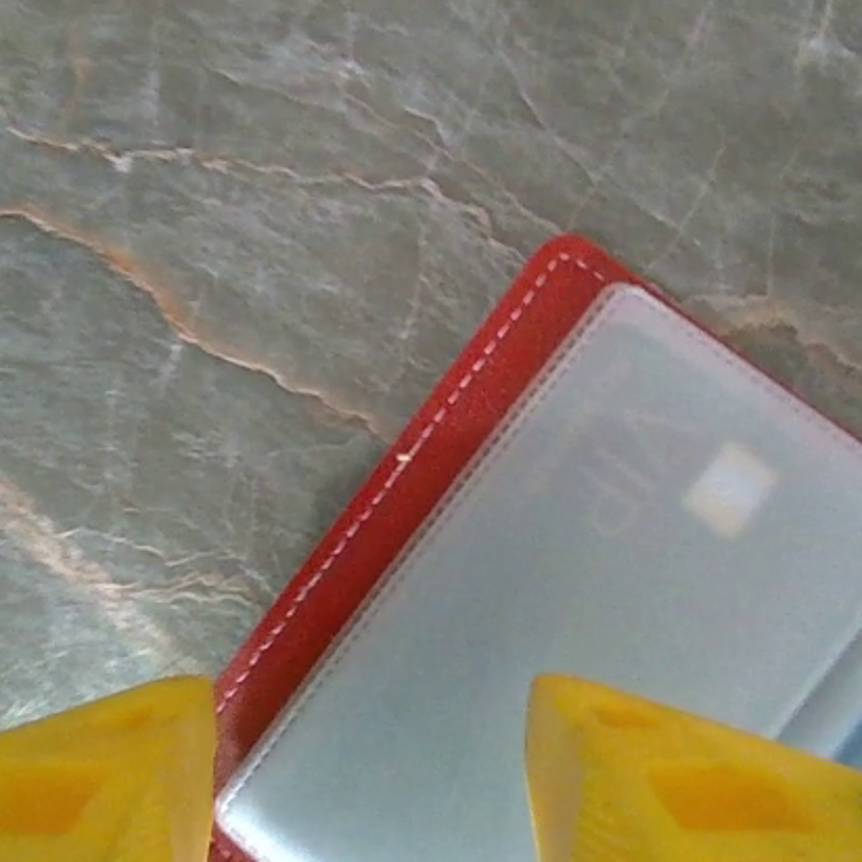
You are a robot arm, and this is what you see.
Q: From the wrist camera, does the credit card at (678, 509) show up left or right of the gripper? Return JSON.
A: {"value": "right"}
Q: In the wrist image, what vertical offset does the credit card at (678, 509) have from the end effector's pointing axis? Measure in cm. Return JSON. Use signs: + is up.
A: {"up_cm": 1.2}
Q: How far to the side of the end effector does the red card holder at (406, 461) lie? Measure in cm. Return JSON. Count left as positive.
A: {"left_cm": -0.4}
